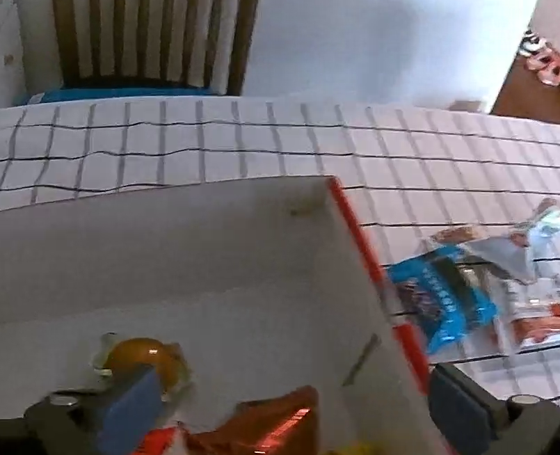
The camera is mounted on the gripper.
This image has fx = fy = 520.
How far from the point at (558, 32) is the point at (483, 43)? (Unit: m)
It comes to 1.659 m.
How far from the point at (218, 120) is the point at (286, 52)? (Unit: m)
It comes to 0.729 m.
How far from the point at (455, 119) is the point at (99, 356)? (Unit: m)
It comes to 0.472 m.
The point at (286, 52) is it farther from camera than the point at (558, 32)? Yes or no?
No.
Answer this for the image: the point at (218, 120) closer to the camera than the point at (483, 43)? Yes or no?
Yes.
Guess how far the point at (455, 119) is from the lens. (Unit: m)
Maybe 0.584 m.
